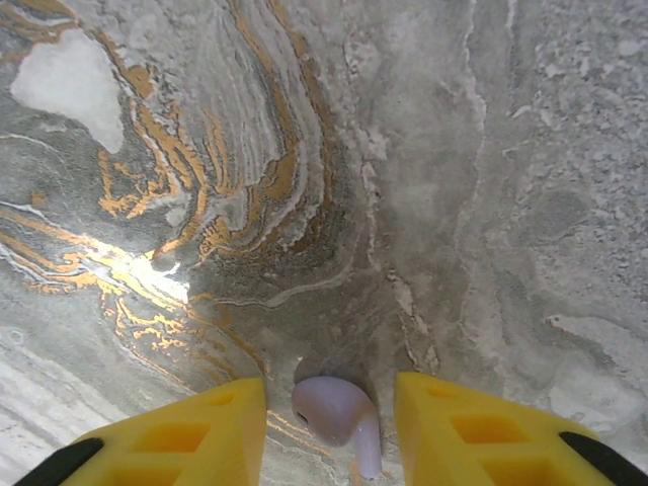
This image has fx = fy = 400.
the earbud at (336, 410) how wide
14 mm

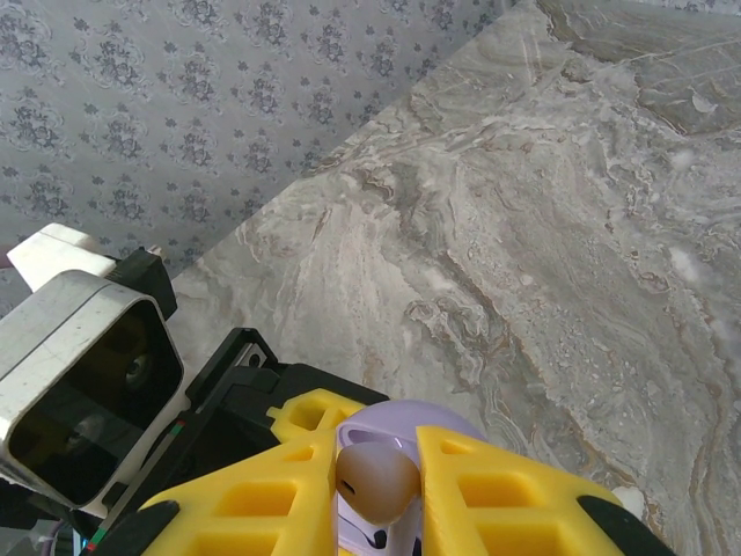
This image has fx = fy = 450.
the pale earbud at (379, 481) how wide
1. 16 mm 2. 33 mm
1

